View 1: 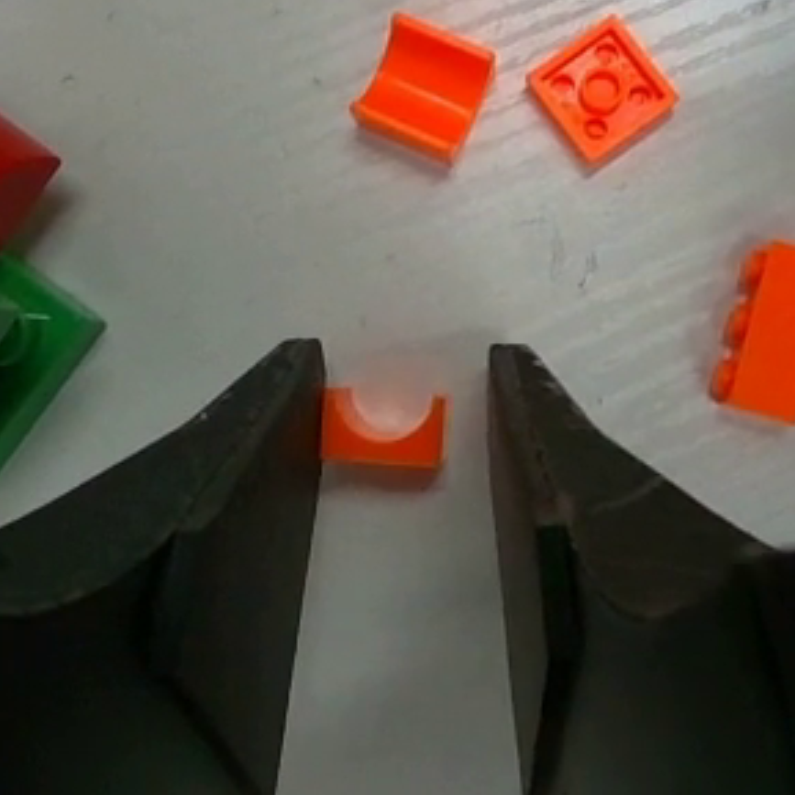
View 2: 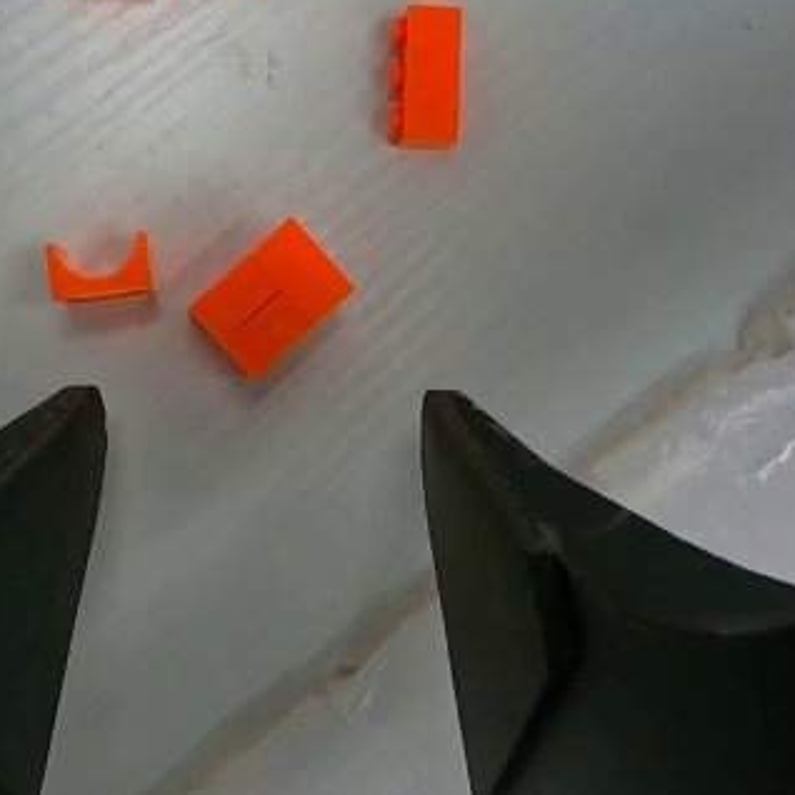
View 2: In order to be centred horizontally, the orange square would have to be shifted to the right.
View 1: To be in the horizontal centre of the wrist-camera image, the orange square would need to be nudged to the left.
